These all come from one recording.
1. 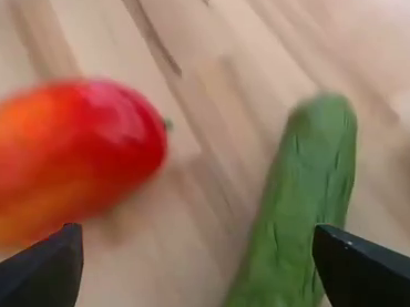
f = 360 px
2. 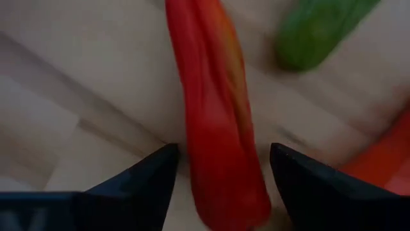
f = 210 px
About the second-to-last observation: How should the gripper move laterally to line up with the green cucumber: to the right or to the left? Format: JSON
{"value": "right"}

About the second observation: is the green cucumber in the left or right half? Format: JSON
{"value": "right"}

